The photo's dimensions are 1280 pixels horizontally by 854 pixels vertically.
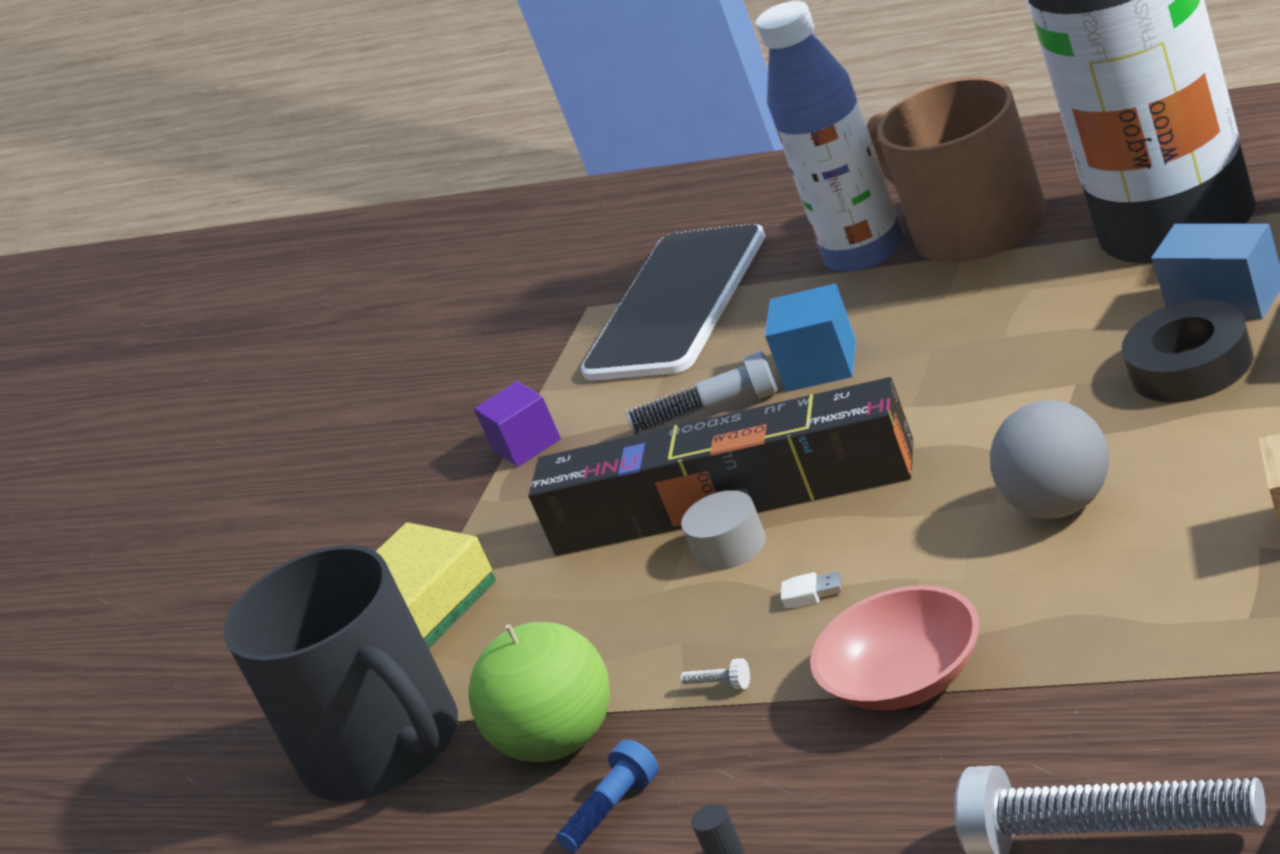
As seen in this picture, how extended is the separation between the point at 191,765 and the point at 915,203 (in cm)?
51.1

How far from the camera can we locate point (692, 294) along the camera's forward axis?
1568 mm

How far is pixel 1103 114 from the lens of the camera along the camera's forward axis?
138.9cm

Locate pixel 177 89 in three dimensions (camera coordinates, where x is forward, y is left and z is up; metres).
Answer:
(4.055, 0.711, 0.519)

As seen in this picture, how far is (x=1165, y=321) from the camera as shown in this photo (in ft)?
4.423

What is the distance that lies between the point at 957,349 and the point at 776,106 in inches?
7.13

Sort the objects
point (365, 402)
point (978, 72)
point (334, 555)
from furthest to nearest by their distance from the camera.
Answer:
point (978, 72) → point (365, 402) → point (334, 555)

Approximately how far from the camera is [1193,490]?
1.255m

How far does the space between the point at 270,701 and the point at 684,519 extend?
232 mm

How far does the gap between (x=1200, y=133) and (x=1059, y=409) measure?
227 mm

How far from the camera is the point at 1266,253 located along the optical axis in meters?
1.354

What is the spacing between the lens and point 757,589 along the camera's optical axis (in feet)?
4.303

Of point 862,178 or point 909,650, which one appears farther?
point 862,178

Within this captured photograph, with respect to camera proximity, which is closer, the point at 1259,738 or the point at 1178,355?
the point at 1259,738

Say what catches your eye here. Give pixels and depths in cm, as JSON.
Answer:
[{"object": "block", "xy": [1220, 266], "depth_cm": 134.7}]

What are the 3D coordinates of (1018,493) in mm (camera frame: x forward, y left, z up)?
(1250, -179, -32)

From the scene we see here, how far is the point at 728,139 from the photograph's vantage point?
2959mm

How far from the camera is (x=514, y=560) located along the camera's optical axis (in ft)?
4.627
